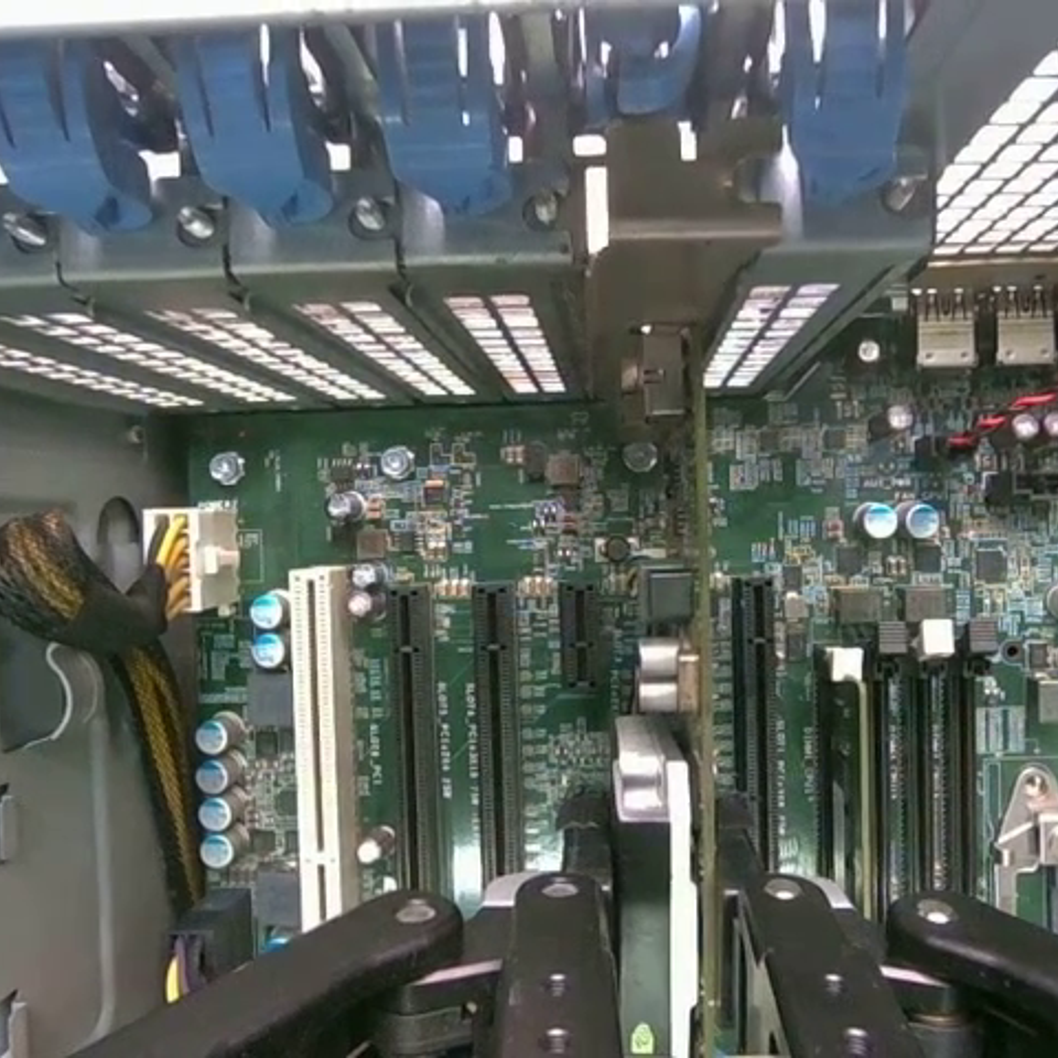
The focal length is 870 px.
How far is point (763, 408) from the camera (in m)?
0.210
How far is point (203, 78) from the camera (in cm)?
8.5
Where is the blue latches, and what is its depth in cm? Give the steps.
Position in the image: (261, 113)
Edges: (190, 142), (308, 115)
Span in pixels = √((308 - 190)² + (142 - 115)²) = 121 px
Real span ≈ 1.2 cm
Depth = focal length · real span / span in pixels = 870 · 1.2 / 121 = 8.6 cm
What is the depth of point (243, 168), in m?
0.090
